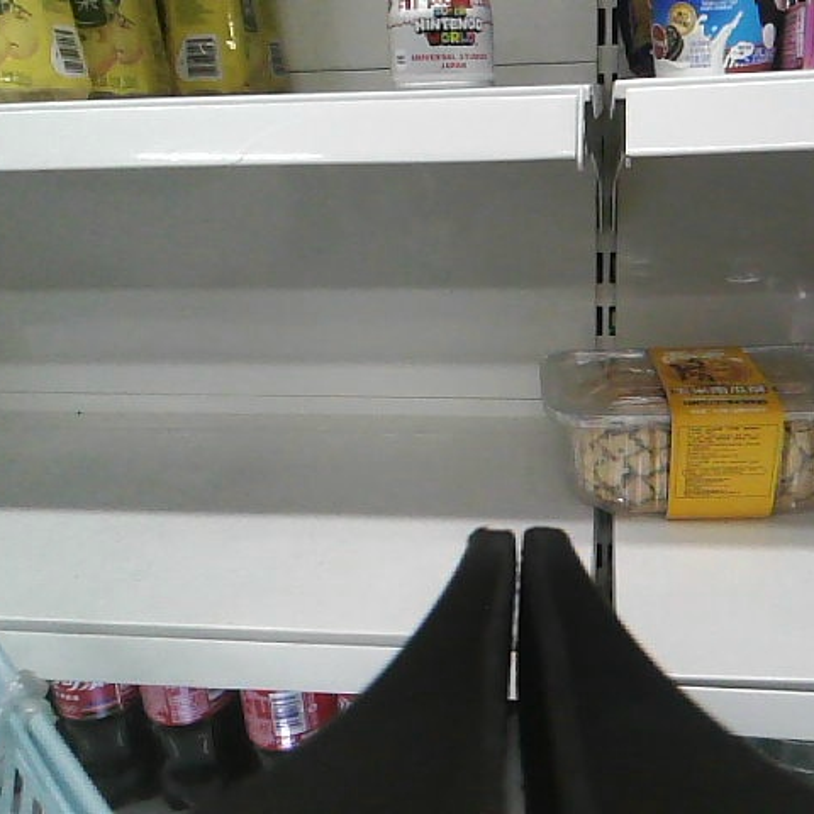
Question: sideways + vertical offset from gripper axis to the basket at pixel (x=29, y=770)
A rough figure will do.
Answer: The gripper should go 21 centimetres to the left and 22 centimetres down.

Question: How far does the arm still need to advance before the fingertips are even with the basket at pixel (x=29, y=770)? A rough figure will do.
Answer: Looks like 18 centimetres.

